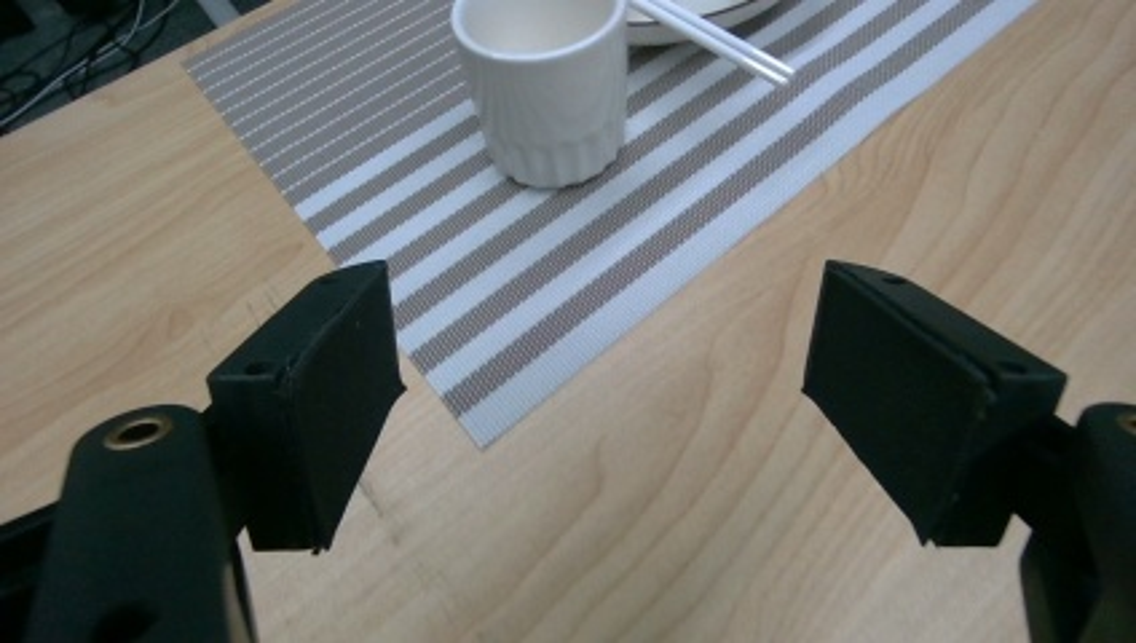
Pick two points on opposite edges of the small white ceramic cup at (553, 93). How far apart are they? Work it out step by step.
True size ≈ 5.9 cm
Endpoints: (472, 93), (625, 93)
Apparent size = 625 − 472 = 153 px
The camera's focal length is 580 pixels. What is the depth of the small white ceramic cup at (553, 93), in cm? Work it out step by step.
Distance = focal length × true size ÷ apparent size = 580 × 5.9 ÷ 153 = 22.4 cm
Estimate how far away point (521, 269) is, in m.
0.235
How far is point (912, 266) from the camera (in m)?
0.220
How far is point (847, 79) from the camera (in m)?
0.272
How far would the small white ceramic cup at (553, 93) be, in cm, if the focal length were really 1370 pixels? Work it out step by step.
Distance = focal length × true size ÷ apparent size = 1370 × 5.9 ÷ 153 = 52.8 cm
